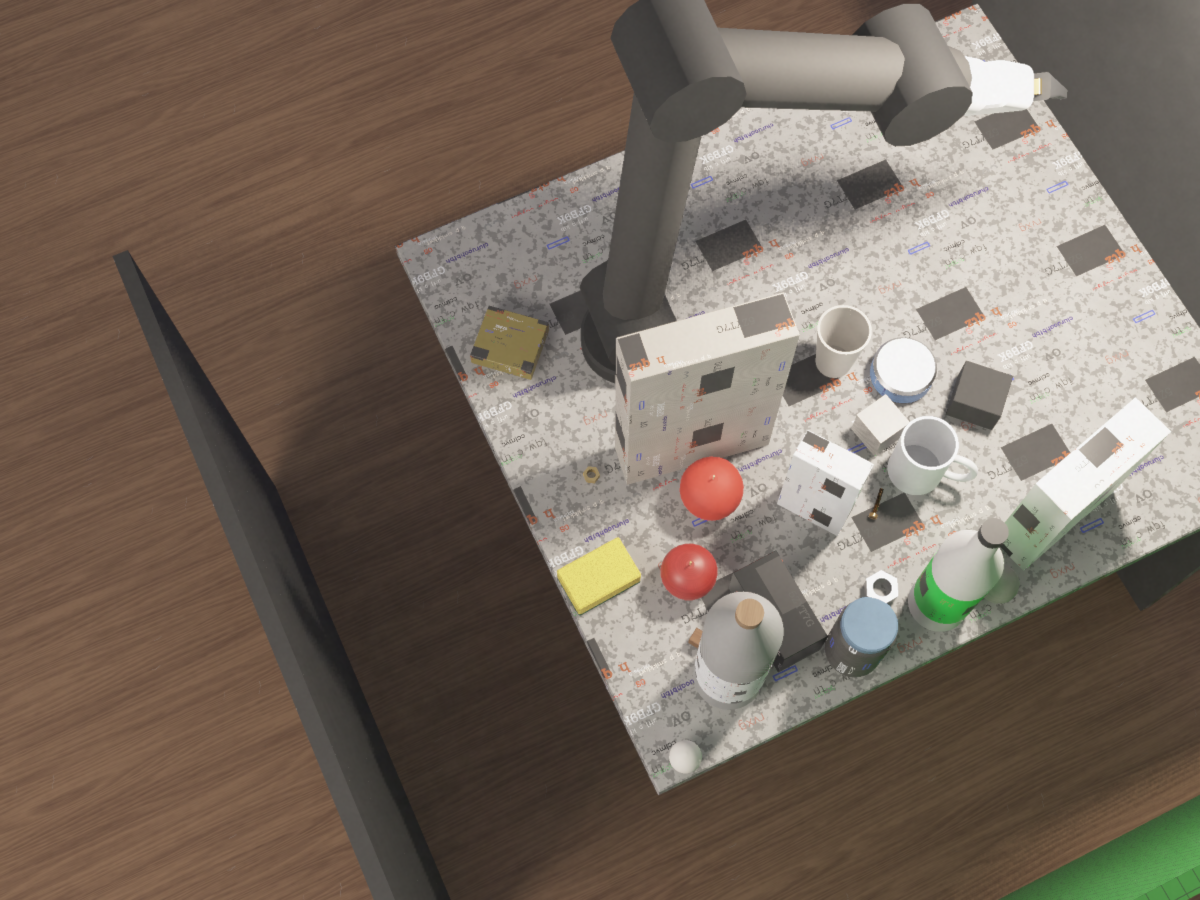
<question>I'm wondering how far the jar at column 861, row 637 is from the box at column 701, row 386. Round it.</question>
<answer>35 centimeters</answer>
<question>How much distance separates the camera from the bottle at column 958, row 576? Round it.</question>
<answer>171 centimeters</answer>
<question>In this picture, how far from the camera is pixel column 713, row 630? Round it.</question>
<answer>165 centimeters</answer>
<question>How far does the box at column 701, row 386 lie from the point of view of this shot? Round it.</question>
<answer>172 centimeters</answer>
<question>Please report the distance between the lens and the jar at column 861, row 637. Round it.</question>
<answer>176 centimeters</answer>
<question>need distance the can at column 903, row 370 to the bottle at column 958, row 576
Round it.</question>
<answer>37 centimeters</answer>
